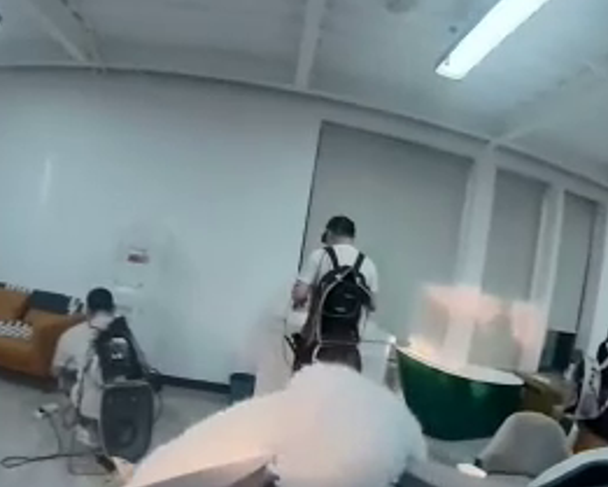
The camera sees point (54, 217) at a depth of 2.972 meters.
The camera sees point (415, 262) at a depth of 3.358 meters.
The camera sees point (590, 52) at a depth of 1.789 meters.
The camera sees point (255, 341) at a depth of 3.084 meters.
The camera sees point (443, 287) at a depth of 3.377 meters.
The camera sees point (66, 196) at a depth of 2.992 meters.
